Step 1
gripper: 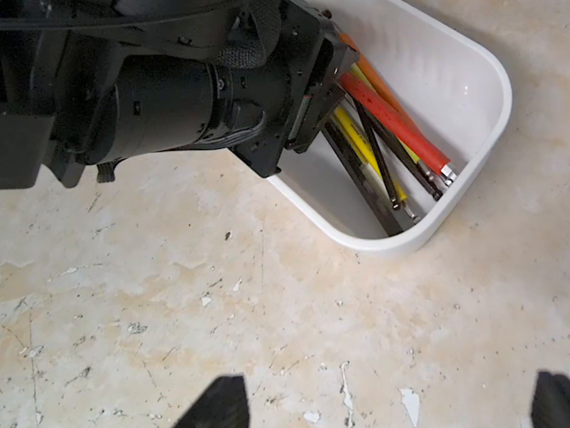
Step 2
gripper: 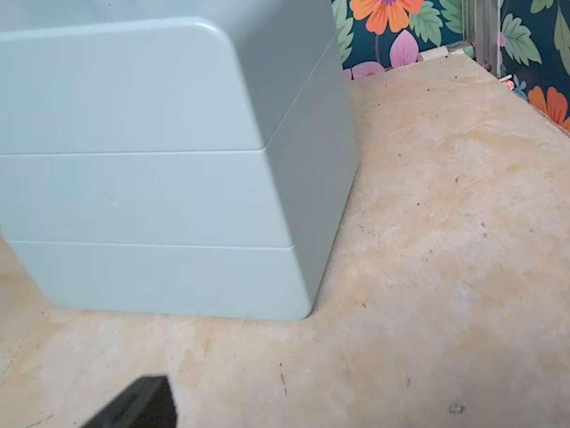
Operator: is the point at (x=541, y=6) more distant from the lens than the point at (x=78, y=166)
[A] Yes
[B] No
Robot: [A]
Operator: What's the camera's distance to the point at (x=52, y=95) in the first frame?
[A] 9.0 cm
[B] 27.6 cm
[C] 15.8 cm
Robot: [C]
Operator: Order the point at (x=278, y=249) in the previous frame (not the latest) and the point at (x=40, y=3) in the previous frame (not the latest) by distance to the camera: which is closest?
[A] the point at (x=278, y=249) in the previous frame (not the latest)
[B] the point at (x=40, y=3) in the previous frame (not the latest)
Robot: [B]
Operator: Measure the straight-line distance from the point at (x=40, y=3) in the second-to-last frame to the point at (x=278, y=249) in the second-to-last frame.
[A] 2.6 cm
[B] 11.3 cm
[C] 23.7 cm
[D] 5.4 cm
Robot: [C]
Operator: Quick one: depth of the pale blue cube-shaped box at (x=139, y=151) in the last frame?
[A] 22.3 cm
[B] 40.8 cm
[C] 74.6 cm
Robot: [A]
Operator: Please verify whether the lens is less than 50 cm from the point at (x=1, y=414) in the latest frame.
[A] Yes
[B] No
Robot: [A]
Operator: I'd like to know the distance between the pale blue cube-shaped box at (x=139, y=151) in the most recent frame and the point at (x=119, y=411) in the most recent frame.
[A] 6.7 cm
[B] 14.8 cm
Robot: [B]
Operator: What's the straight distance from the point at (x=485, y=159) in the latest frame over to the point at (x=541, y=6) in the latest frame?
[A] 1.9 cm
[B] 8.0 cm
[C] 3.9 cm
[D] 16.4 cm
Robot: [D]
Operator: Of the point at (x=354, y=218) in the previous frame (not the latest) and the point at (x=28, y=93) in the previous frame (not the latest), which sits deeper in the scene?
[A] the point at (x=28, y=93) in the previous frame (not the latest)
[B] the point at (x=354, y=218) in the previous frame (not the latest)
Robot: [B]
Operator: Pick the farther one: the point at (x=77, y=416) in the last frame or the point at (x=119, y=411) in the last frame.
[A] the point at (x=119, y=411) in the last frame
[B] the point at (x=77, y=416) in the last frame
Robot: [B]
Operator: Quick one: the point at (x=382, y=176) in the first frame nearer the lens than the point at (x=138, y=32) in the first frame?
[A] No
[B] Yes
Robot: [A]
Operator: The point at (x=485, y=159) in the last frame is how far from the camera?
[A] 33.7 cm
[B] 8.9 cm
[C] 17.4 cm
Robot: [A]
